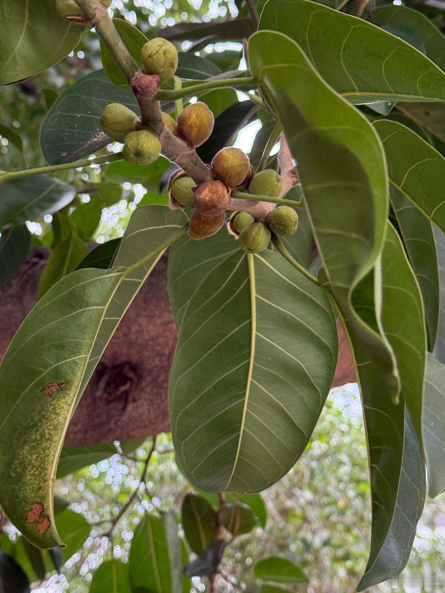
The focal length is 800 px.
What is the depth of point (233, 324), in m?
0.403
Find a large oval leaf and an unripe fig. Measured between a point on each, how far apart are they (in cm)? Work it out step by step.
Large oval leaf: at (249, 373), depth ≈ 39.5 cm
Unripe fig: at (160, 58), depth ≈ 29.0 cm
Difference across the image ≈ 12.9 cm
Depth difference = 39.5 − 29.0 = 10.5 cm
Distance = √(difference across the image² + depth difference²) = √(12.9² + 10.5²) = 16.6 cm
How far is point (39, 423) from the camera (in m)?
0.320
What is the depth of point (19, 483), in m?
0.310
